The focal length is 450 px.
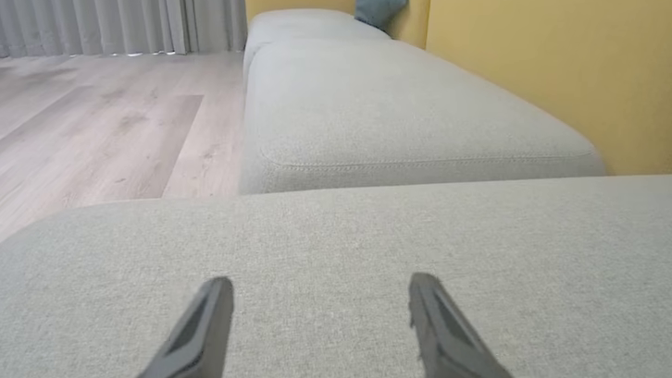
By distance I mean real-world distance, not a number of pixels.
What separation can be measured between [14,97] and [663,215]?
278.9cm

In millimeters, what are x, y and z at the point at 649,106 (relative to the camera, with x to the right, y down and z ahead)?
(466, -122, 701)

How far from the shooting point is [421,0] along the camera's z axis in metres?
1.691

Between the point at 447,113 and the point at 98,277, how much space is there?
1.956 ft

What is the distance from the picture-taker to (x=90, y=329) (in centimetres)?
27.1

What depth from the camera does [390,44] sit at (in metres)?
1.460

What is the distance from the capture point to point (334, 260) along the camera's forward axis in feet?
1.103

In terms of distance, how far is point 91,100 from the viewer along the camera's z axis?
7.500 ft

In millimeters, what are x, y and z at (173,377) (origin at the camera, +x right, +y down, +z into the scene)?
(-28, 32, 72)

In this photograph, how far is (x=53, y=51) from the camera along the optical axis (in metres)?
3.450

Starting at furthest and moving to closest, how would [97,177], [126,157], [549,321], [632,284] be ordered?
[126,157], [97,177], [632,284], [549,321]

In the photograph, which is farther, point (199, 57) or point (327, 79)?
point (199, 57)

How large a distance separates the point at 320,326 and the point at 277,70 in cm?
92.4

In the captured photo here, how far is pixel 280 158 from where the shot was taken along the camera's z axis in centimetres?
66.0

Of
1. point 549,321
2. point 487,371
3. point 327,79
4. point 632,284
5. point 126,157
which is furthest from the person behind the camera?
point 126,157

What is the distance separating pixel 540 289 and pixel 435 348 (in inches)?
9.99

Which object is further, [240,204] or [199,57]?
[199,57]

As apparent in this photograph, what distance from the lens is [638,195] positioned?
0.458 metres

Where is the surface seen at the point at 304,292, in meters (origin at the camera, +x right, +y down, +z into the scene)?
(-0.021, 0.071, 0.302)

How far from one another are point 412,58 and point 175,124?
1.098 meters

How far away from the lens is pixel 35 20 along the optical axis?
3356 millimetres

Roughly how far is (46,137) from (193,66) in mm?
1479
